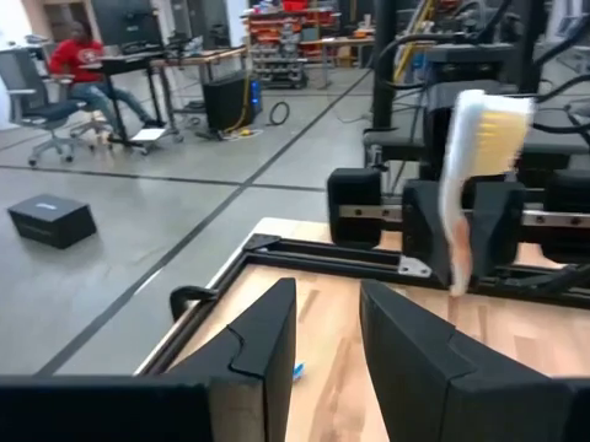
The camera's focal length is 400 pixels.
depth at the point at column 129, row 46 - 3.80 m
the point at column 318, row 259-the point at column 156, row 292 closer to camera - The point at column 318, row 259
camera range to the point at column 62, row 20 - 5.19 m
the point at column 76, row 306 camera range - 2.04 m
depth of the point at column 289, row 38 - 5.51 m
the point at column 62, row 20–the point at column 255, row 149 distance - 3.47 m
